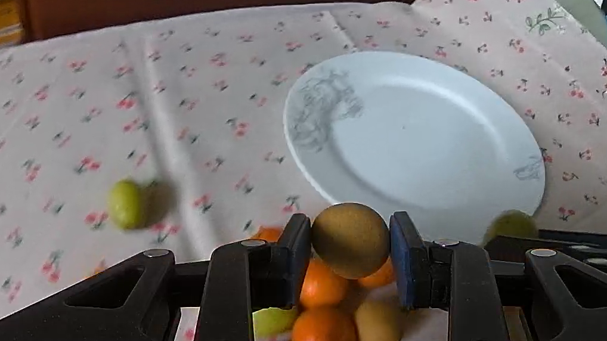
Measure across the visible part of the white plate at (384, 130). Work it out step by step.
Actual span ≈ 20.7 cm
Opposite edges: (287, 95), (542, 192)
Span in the image = √((542 - 287)² + (192 - 95)²) = 273 px
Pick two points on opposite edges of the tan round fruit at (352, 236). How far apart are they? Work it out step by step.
Actual span ≈ 2.4 cm
Opposite edges: (326, 263), (376, 213)
Span in the image = √((376 - 326)² + (263 - 213)²) = 71 px
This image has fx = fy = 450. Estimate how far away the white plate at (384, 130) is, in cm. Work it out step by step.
Distance = focal length × actual span / span in the image = 450 × 20.7 / 273 = 34.1 cm
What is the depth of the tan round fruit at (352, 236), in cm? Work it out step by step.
Distance = focal length × actual span / span in the image = 450 × 2.4 / 71 = 15.2 cm
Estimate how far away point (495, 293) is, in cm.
7.9
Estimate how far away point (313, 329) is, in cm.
19.2
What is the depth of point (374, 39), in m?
0.45
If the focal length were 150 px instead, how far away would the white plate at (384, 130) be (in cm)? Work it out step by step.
Distance = focal length × actual span / span in the image = 150 × 20.7 / 273 = 11.4 cm
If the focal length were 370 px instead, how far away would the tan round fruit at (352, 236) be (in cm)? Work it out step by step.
Distance = focal length × actual span / span in the image = 370 × 2.4 / 71 = 12.5 cm
